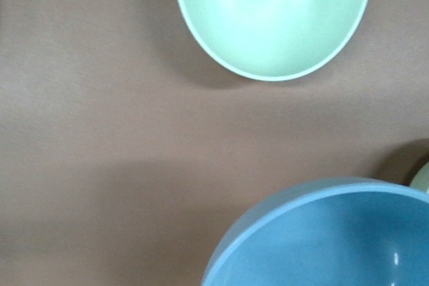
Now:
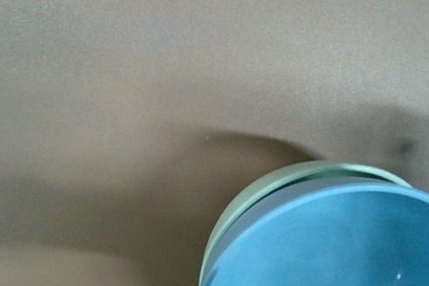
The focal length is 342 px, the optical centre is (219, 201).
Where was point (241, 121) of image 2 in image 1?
[401, 133]
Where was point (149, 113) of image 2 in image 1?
[349, 143]
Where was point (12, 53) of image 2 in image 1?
[276, 130]
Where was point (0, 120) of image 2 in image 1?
[271, 168]
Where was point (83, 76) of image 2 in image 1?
[313, 132]
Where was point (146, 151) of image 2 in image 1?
[349, 165]
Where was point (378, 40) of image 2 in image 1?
out of view
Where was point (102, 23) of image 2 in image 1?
[321, 101]
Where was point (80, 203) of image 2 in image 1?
hidden
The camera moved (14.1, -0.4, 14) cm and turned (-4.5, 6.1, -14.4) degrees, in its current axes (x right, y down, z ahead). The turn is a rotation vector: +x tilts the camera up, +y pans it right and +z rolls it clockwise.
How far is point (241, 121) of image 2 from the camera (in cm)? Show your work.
Match in image 1: (401, 133)
Lens distortion: small
With the camera's turn undone = (401, 133) rotated by (4.5, -6.1, 14.4) degrees = (373, 151)
Parallax in x = 373 − 241 = 132 px
Pixels from centre = 373 − 219 = 154 px
Depth = (focal length × move right − pixels from centre × move ahead) / parallax = (342 × 14.1 − 154 × 14) / 132 = (4822.2 − 2156) / 132 = 2666.2 / 132 = 20.2 cm
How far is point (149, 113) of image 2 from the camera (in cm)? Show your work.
Match in image 1: (349, 143)
Lens distortion: small
With the camera's turn undone = (349, 143) rotated by (4.5, -6.1, 14.4) degrees = (324, 147)
Parallax in x = 324 − 149 = 175 px
Pixels from centre = 324 − 219 = 105 px
Depth = (focal length × move right − pixels from centre × move ahead) / parallax = (342 × 14.1 − 105 × 14) / 175 = (4822.2 − 1470) / 175 = 3352.2 / 175 = 19.2 cm
